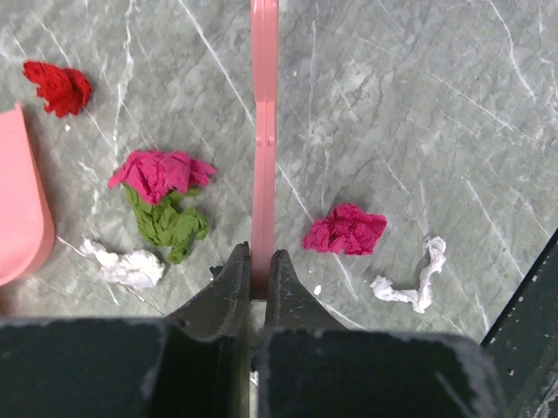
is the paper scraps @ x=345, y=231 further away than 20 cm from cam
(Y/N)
Y
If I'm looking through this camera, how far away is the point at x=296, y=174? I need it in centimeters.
~29.6 cm
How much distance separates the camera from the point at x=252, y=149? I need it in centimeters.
~29.4 cm
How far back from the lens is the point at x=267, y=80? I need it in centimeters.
~14.5 cm
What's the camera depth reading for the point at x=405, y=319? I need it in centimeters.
~29.6 cm
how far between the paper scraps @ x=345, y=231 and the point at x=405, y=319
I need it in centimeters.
~9.1 cm
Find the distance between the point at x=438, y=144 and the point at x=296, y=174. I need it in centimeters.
~12.1 cm
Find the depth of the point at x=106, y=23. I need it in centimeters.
~29.1 cm
